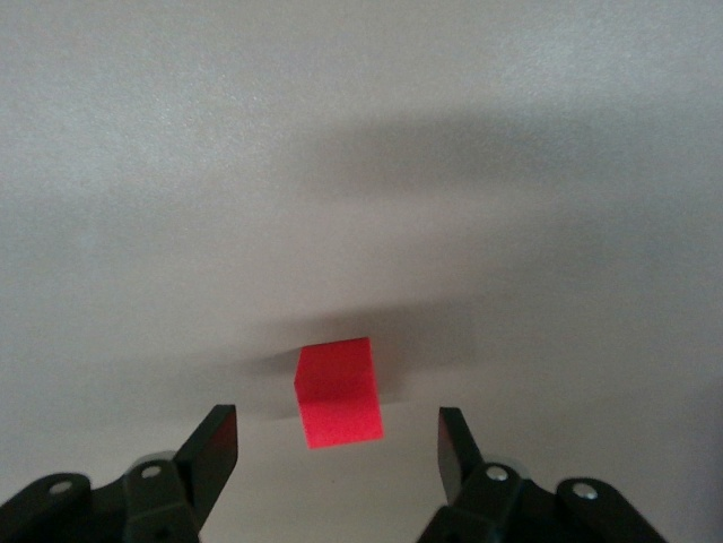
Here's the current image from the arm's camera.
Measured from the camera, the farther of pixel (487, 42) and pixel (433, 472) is pixel (433, 472).
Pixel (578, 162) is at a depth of 192 millimeters.
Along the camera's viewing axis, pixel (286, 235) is 198 millimeters out.
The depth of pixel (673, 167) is 194 millimeters.
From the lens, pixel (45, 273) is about 199 millimeters away.
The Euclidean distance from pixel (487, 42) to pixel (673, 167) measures 101 millimeters.
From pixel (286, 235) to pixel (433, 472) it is 146 millimeters.
